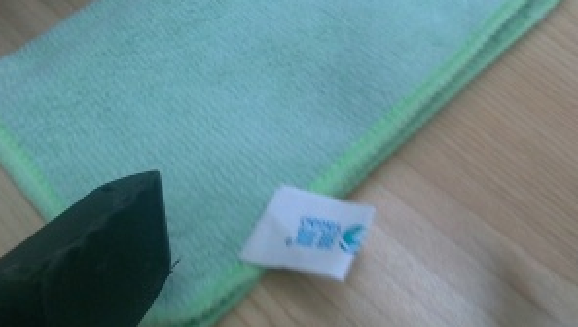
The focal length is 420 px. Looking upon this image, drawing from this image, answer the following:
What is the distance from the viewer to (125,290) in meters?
0.075

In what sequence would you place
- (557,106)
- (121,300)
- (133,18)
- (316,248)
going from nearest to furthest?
(121,300) < (316,248) < (557,106) < (133,18)

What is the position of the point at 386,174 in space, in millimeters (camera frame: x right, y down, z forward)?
(30, 3, 128)

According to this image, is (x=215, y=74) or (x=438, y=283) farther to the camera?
(x=215, y=74)

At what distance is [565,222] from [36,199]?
0.156 metres

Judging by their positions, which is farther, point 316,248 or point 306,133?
point 306,133

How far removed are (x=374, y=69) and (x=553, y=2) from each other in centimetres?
7.8

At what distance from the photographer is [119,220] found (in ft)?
0.238

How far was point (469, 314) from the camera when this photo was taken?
107 mm

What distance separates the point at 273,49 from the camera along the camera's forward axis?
0.507ft

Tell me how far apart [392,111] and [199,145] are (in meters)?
0.063

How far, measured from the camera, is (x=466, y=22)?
0.493 ft

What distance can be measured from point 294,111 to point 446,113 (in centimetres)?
5.0

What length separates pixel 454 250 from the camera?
0.376 feet

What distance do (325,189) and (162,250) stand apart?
0.180 ft

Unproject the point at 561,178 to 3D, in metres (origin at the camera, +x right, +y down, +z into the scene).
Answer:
(0.083, 0.005, 0.120)

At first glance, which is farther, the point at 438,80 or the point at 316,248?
the point at 438,80

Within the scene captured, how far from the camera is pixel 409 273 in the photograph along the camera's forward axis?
114 millimetres

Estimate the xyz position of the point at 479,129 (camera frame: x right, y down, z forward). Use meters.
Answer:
(0.062, -0.011, 0.131)

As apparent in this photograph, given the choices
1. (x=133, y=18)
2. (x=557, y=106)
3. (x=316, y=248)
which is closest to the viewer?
(x=316, y=248)

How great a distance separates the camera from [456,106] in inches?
5.34

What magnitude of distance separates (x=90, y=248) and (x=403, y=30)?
127 millimetres

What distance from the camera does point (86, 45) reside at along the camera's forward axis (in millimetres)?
162
